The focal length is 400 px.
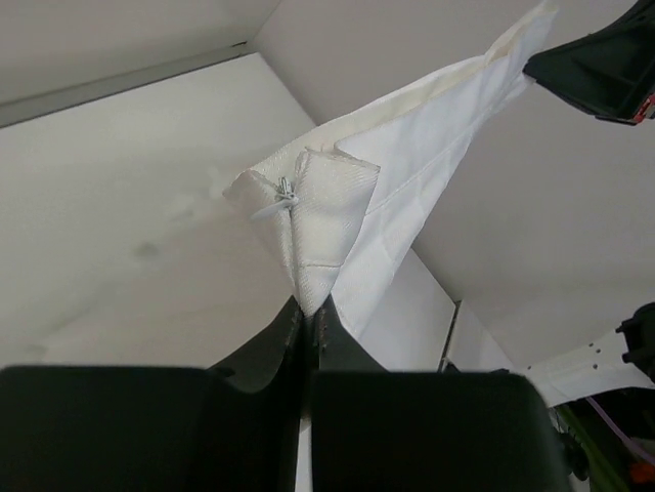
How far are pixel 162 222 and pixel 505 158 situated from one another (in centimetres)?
59.8

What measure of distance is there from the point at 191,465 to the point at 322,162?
10.5 cm

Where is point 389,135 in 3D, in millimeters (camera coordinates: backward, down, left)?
(-174, -49, -27)

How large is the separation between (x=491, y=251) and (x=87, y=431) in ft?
2.93

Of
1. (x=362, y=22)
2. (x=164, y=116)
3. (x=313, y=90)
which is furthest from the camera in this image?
(x=313, y=90)

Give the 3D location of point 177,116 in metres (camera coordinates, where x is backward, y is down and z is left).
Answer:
(-0.587, -0.196, 0.220)

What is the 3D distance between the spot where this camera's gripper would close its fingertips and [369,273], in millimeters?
40

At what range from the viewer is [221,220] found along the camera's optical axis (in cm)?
56.8

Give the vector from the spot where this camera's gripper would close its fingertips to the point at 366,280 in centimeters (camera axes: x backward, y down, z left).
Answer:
(-3.0, -0.3, -2.4)

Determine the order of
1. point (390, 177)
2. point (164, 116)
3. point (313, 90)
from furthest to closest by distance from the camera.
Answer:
point (313, 90) → point (164, 116) → point (390, 177)

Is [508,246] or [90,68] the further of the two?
[508,246]

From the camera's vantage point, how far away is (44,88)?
0.45 metres

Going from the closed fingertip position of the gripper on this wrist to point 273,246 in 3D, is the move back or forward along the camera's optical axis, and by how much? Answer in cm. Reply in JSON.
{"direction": "back", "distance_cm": 2.1}

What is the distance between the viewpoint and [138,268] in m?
0.46

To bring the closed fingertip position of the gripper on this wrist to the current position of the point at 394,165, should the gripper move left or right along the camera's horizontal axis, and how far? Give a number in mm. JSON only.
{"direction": "right", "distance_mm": 36}

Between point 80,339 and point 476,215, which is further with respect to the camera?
point 476,215

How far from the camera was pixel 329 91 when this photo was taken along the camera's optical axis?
0.81 m

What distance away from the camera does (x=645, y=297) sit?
762mm

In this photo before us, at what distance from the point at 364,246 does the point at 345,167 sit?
0.05 metres

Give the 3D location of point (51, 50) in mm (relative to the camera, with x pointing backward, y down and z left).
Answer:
(-407, -203, 282)

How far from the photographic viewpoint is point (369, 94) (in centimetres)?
77.5

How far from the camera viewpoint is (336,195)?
5.04 inches

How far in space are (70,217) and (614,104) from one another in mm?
522

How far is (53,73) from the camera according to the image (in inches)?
17.38

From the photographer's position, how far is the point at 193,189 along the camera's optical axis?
0.56 meters

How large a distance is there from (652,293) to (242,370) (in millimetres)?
927

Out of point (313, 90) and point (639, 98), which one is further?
point (313, 90)
